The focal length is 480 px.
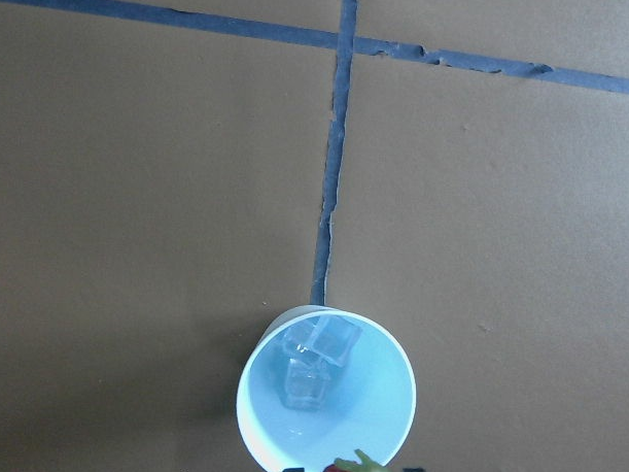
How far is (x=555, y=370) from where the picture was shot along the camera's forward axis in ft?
1.002

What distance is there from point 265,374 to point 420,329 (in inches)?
3.88

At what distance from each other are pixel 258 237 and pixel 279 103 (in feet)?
0.262

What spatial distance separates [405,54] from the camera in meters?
0.292

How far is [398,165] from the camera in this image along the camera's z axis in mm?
292

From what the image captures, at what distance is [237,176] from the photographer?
0.281m

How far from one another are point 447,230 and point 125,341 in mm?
202

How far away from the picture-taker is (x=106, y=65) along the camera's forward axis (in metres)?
0.272

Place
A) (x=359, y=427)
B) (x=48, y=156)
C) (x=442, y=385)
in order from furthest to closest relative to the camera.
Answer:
(x=442, y=385)
(x=48, y=156)
(x=359, y=427)

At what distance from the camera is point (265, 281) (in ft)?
0.931

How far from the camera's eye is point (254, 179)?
283 mm

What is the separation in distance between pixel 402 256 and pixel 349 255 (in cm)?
3.3

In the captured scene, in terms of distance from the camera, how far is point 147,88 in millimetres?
275

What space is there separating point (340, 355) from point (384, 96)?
0.512 feet

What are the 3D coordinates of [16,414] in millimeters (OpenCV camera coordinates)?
(-166, 100, 268)

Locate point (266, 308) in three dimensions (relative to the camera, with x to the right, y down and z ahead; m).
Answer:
(-0.029, 0.043, 0.284)

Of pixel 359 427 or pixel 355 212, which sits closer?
pixel 359 427

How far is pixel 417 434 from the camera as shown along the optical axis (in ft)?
0.968

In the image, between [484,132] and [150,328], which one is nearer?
[150,328]

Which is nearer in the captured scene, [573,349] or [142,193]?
[142,193]

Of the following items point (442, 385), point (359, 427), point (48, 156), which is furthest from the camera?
point (442, 385)

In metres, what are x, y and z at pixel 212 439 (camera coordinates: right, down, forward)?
(-0.060, 0.119, 0.280)

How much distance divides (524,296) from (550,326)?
0.087 feet
